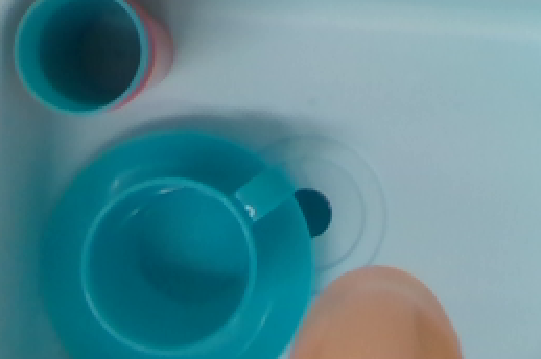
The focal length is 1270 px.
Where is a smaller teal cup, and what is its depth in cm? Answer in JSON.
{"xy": [178, 259], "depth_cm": 46.3}
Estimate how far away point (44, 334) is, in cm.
46.1
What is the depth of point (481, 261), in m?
0.470
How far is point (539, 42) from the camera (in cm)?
46.6
